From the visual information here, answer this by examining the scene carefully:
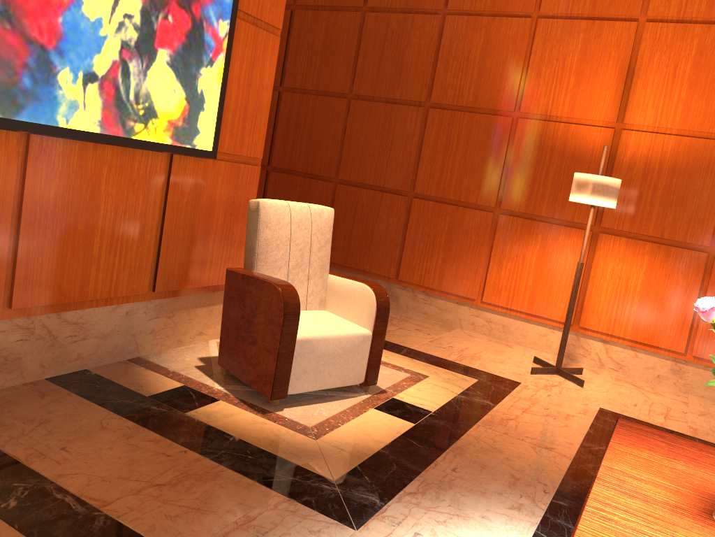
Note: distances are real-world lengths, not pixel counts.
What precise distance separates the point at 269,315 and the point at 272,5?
1903 millimetres

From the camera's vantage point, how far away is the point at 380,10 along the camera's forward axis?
5676mm

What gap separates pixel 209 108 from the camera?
3.33 m

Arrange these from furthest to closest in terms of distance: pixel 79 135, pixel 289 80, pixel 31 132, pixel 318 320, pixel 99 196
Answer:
pixel 289 80 → pixel 318 320 → pixel 99 196 → pixel 79 135 → pixel 31 132

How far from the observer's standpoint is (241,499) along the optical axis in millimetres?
2179

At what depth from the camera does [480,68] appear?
17.1 feet

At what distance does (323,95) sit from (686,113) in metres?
3.14

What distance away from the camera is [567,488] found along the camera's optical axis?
2701 millimetres

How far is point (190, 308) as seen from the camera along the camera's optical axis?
368 cm

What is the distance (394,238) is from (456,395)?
86.8 inches

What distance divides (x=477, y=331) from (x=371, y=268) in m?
1.12

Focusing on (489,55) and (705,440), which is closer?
(705,440)

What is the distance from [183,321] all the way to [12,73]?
1.71m

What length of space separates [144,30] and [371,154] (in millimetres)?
3077

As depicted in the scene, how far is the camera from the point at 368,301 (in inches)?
134

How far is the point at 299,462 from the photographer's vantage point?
2.52 m

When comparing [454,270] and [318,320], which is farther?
[454,270]

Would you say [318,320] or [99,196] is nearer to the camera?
[99,196]

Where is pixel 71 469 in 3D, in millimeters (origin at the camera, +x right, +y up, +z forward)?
(-1009, -796, 2183)

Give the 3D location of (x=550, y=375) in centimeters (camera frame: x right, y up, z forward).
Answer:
(138, -94, 444)

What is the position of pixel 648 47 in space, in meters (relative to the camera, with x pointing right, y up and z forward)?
(2.17, 1.46, 4.61)

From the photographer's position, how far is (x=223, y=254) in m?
3.78

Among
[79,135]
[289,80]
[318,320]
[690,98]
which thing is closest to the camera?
[79,135]
